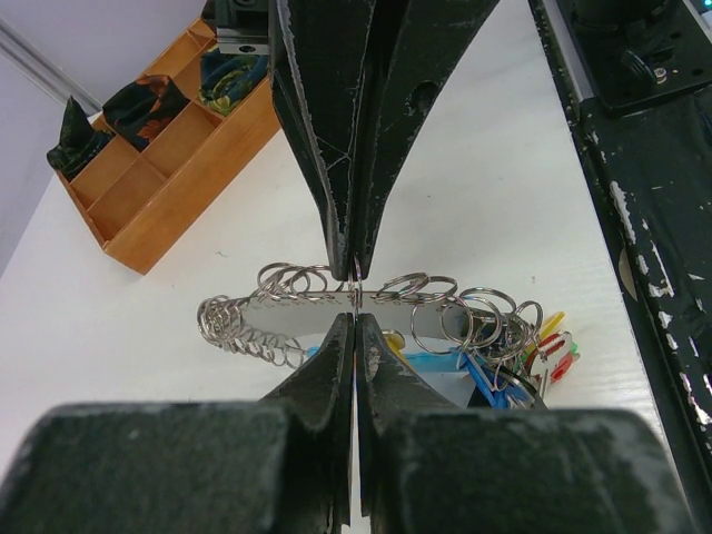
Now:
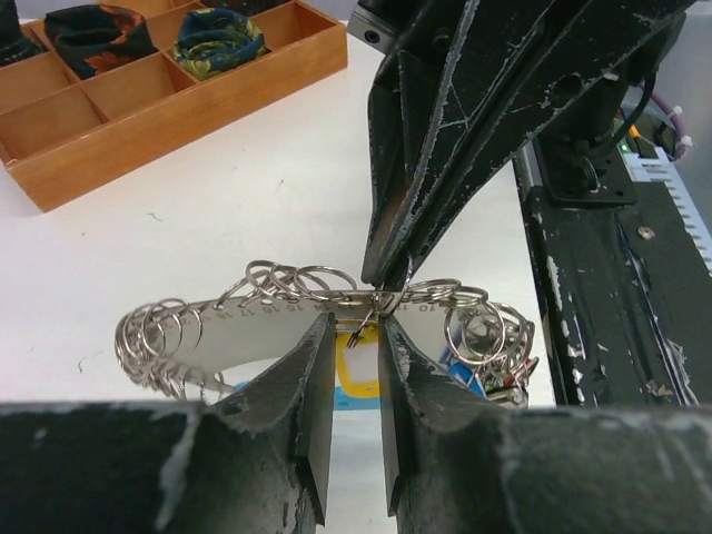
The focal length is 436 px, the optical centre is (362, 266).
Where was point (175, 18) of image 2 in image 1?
[195, 65]
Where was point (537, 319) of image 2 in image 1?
[606, 262]
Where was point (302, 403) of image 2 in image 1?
on the gripper
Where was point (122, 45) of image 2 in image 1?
[159, 109]
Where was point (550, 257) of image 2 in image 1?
[613, 182]
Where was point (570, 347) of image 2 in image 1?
[651, 286]
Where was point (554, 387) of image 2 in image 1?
[637, 337]
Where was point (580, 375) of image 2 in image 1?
[668, 318]
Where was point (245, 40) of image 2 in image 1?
[255, 59]
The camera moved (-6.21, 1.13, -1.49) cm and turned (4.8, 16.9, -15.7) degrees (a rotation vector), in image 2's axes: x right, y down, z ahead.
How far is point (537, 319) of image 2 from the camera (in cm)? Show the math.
In image 1: (606, 262)
Lens distortion: small
Corrected for the turn = (606, 262) rotated by (-4.8, -16.9, 15.7) degrees = (448, 340)
Parallax in x = 448 - 537 = -89 px
Pixels from centre = 448 - 362 = 86 px
Depth = (focal length · move right - pixels from centre · move ahead) / parallax = (436 · (-6.21) - 86 · (-1.49)) / (-89) = (-2707.56 - (-128.14)) / (-89) = -2579.42 / (-89) = 29.0 cm
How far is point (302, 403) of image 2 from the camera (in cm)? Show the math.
In image 1: it moves with the camera, so can't triangulate
Depth by eye ≈ 7.8 cm
